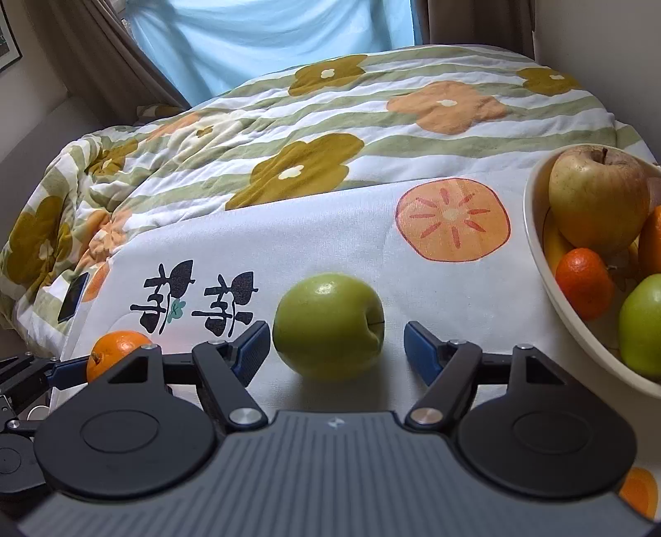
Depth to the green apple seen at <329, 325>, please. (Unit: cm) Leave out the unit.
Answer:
11.4
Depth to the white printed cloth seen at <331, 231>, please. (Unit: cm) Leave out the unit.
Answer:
22.3
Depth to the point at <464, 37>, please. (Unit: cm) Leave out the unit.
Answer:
97.7
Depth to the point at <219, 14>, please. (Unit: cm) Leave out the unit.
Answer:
100.6
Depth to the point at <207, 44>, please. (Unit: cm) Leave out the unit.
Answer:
111.2
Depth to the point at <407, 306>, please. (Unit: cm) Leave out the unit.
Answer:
17.2
